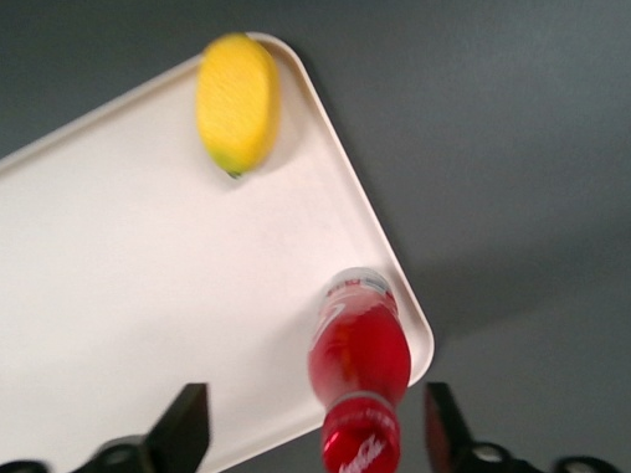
the tray at (x=98, y=312) forward offset from the jaw tips along the gripper's axis (millimetres) = 188
the coke bottle at (x=359, y=373) camera range (millimetres) = 194
required lateral move for the coke bottle at (x=359, y=373) = right
TCP lateral offset to the tray at (x=98, y=312) (millimetres) = 167 to the left
